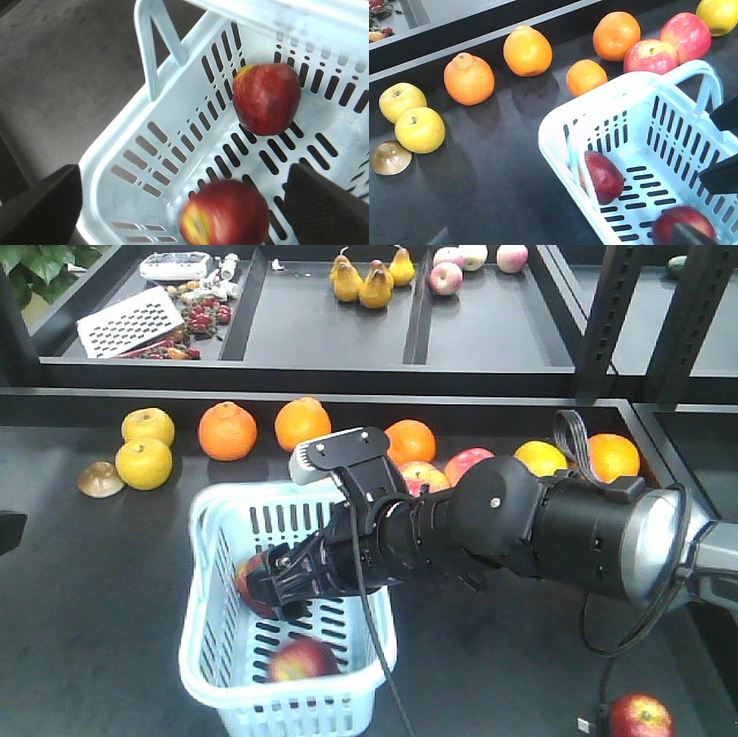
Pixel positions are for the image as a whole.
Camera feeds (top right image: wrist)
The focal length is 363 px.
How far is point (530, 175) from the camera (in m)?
0.612
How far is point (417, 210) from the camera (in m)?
0.599
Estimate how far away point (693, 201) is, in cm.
53.0
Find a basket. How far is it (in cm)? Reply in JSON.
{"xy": [555, 137], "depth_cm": 48.5}
